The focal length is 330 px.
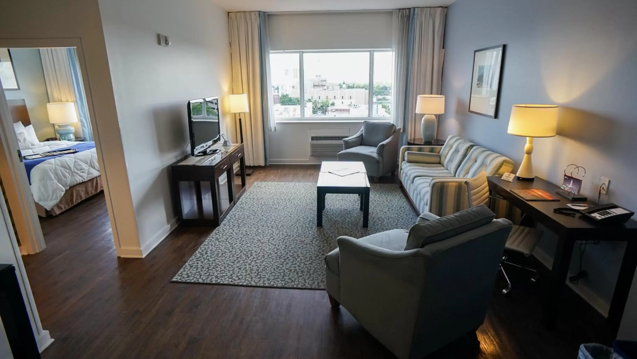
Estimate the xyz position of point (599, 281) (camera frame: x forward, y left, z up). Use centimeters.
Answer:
(222, -189, -69)

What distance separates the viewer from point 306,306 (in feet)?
7.61

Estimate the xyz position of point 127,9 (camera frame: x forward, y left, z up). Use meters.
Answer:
(2.86, 1.65, 1.47)

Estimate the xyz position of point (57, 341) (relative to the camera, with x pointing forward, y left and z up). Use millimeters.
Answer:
(2033, 1604, -996)

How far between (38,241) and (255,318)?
2432 mm

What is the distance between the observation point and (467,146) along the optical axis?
390 centimetres

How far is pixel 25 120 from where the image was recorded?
207 inches

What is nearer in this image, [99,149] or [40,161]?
[99,149]

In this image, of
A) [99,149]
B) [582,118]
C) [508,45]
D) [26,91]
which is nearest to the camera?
[582,118]

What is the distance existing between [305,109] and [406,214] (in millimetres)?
3133

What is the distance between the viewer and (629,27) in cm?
198

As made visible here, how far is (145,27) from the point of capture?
312 cm

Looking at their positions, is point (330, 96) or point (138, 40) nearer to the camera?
point (138, 40)

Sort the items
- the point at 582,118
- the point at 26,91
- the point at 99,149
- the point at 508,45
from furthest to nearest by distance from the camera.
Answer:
the point at 26,91
the point at 508,45
the point at 99,149
the point at 582,118

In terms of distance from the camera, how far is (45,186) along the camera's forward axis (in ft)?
12.5

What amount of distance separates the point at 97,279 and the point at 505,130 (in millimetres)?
4029

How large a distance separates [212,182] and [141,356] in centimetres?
186

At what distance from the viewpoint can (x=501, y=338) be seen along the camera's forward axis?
2004 mm

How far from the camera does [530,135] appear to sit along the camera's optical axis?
8.18 ft

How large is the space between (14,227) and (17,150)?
0.74 m

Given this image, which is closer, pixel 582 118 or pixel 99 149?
pixel 582 118

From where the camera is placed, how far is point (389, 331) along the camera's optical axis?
69.9 inches

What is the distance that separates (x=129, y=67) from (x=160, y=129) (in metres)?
0.69
